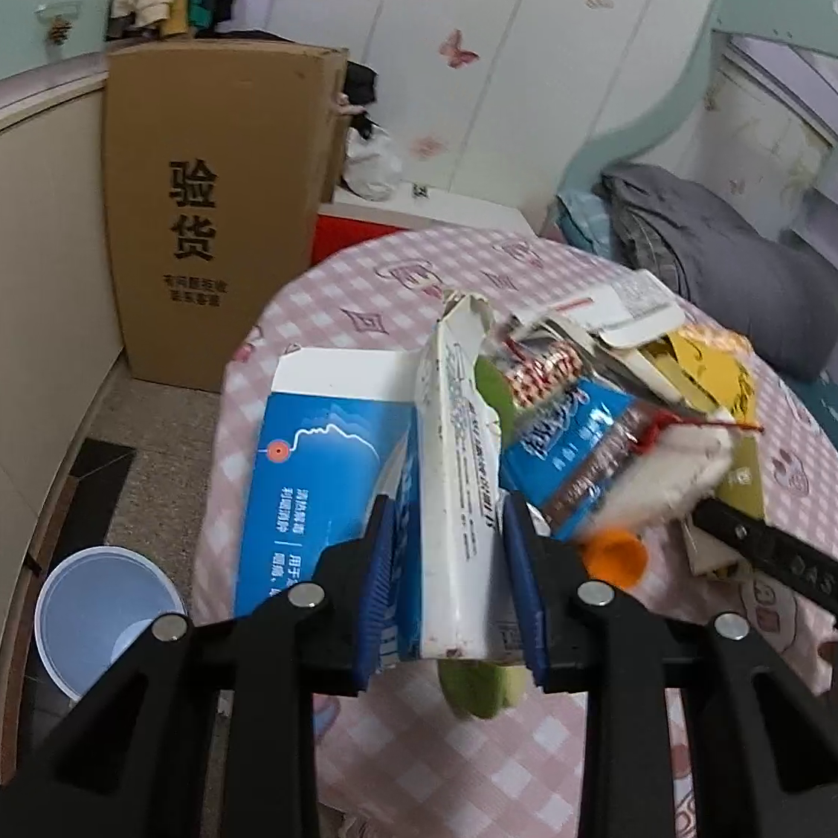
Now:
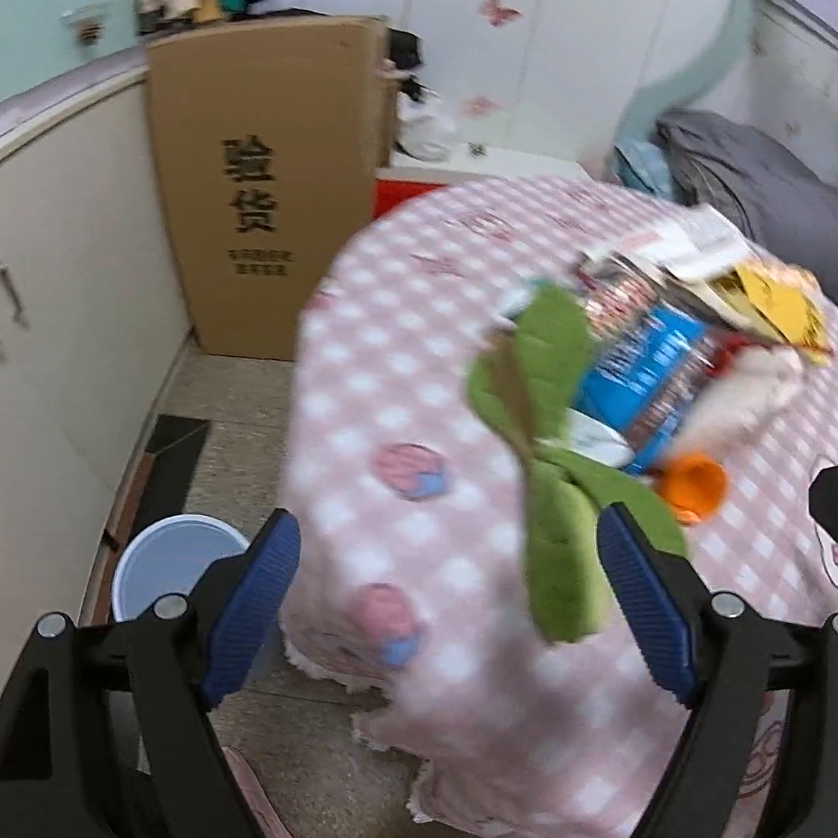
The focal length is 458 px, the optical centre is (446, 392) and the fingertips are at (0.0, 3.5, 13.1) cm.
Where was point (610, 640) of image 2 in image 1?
[525, 713]
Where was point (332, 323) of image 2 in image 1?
[253, 377]
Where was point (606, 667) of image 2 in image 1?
[522, 738]
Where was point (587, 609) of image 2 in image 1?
[501, 689]
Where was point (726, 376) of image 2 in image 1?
[652, 452]
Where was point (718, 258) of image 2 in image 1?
[651, 324]
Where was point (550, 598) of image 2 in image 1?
[464, 678]
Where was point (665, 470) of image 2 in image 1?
[583, 544]
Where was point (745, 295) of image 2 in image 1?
[676, 361]
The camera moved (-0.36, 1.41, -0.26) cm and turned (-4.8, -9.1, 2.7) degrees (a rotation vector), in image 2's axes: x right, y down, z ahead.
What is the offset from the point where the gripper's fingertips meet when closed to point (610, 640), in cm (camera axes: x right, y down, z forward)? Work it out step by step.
Match in image 1: (525, 713)
Lens distortion: too large to triangulate
Depth ≈ 14.6 cm
Right of the camera ≈ 6.1 cm
Down from the camera ≈ 9.3 cm
Offset = (right, down, depth) - fingertips = (6.1, 9.3, 14.6) - (0.0, 3.5, 13.1) = (6.1, 5.8, 1.5) cm
Is that point where the fingertips would close? no
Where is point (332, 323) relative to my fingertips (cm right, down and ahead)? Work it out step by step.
Match in image 1: (253, 377)
Lens distortion: too large to triangulate
Depth ≈ 23.9 cm
Right of the camera ≈ -6.2 cm
Down from the camera ≈ -3.7 cm
Offset = (right, down, depth) - fingertips = (-6.2, -3.7, 23.9) - (0.0, 3.5, 13.1) = (-6.2, -7.2, 10.8) cm
Is that point where the fingertips would close? no
